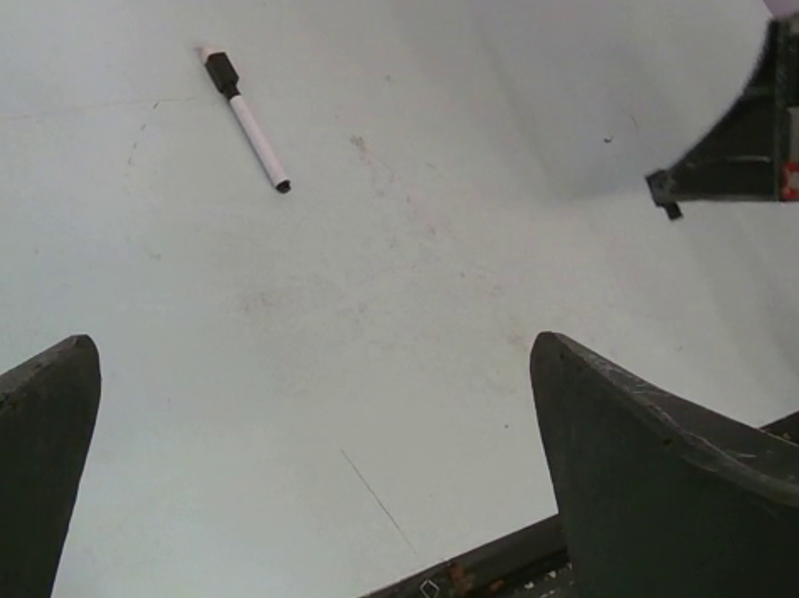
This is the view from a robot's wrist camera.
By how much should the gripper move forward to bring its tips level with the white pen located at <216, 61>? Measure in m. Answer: 0.318 meters
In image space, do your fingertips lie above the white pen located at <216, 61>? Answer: no
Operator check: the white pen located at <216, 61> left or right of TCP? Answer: left
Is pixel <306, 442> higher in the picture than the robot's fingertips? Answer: no
